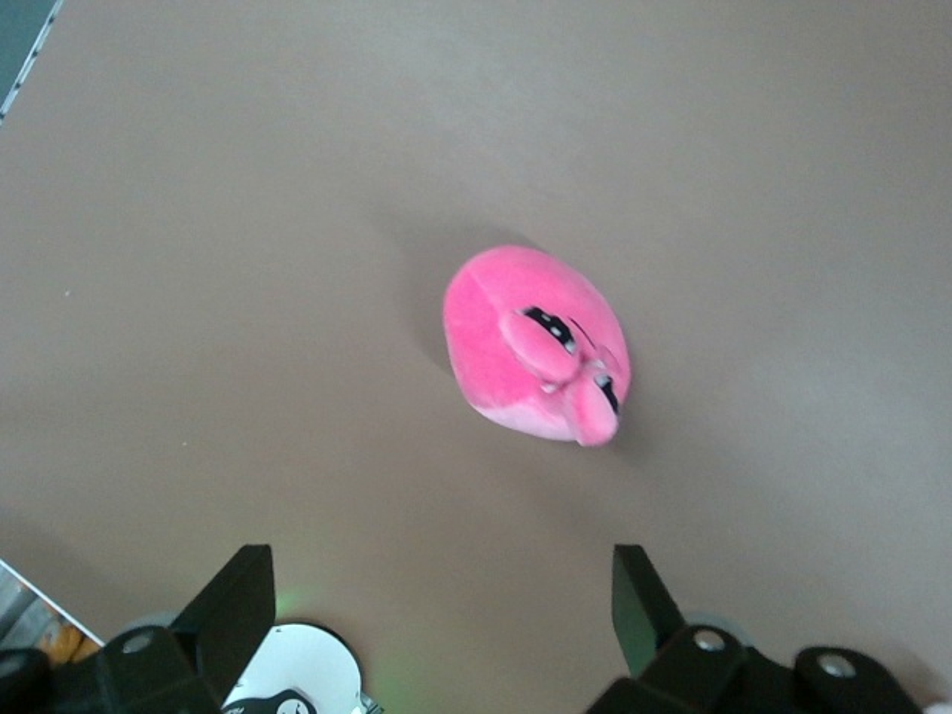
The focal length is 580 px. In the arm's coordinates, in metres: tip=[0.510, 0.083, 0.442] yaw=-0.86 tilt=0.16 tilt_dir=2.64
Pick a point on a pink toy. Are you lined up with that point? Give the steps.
Pink toy: pixel (540, 363)
Going straight down, the gripper lands at: (522, 389)
Gap right in the image ≈ 0.016 m
Gap up in the image ≈ 0.027 m
Image right, in the arm's axes = (cos(yaw), sin(yaw)) = (cos(-0.86), sin(-0.86)) = (0.652, -0.758)
Image up, in the arm's axes = (-sin(yaw), cos(yaw)) = (0.758, 0.652)
Move = gap right × image right + gap up × image up = 0.016 × (0.652, -0.758) + 0.027 × (0.758, 0.652) = (0.031, 0.005) m
Target = tip + move = (0.510, 0.083) + (0.031, 0.005) = (0.541, 0.088) m
Distance to move = √(0.031² + 0.005²) = 0.031 m
Lined up (within 0.02 m)? 0.031 ≥ 0.02, so no
